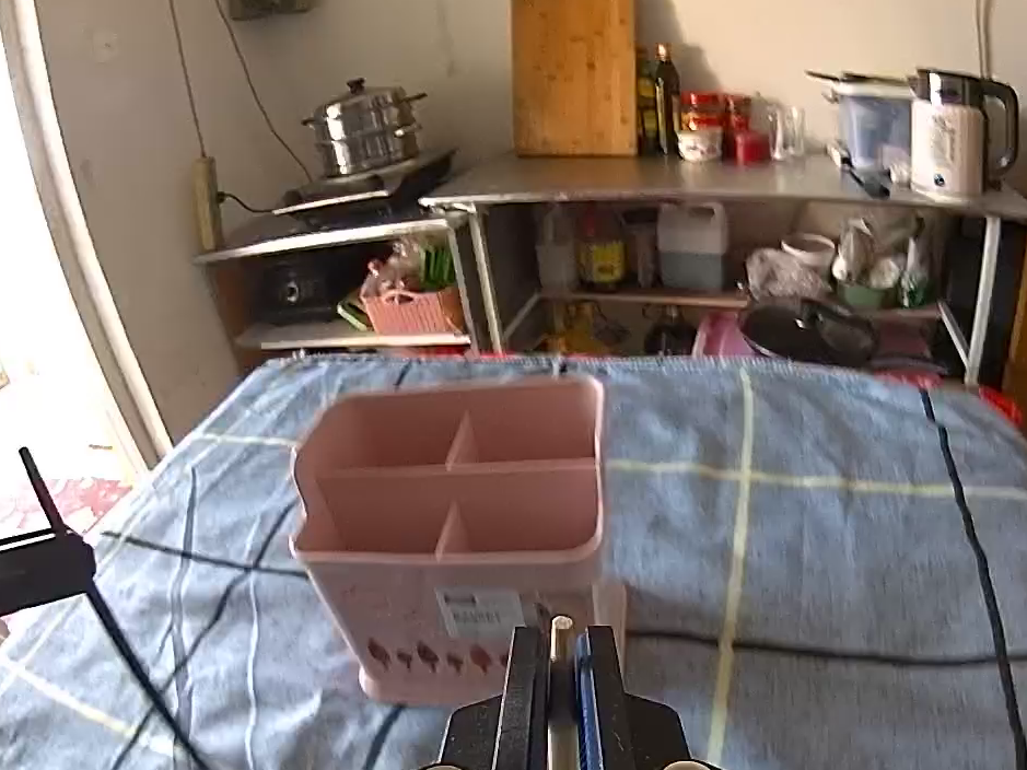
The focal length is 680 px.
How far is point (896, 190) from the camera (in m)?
1.019
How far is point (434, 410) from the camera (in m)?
0.349
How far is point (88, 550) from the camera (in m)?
0.163
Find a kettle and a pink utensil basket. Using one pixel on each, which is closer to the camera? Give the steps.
Kettle: pixel (950, 132), depth ≈ 88.9 cm
Pink utensil basket: pixel (452, 508), depth ≈ 32.0 cm
Comparison: 32.0 < 88.9
Closer to the camera: pink utensil basket
